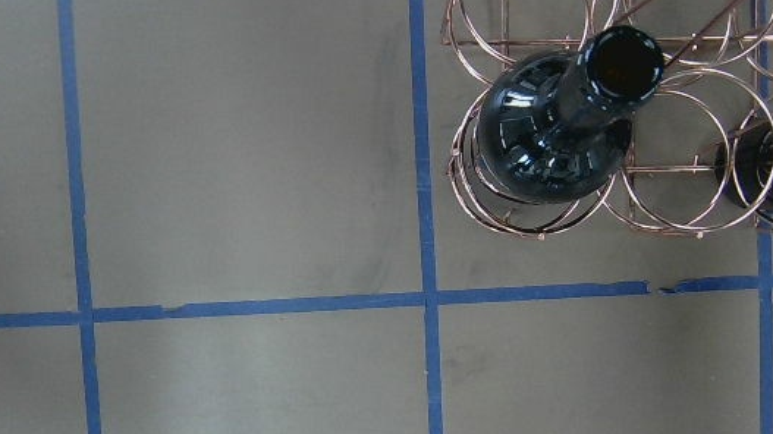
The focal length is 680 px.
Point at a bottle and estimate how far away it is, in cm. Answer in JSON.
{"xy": [556, 115], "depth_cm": 27.0}
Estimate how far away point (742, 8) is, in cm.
46.7
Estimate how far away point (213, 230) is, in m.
0.476
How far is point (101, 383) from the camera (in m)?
0.483
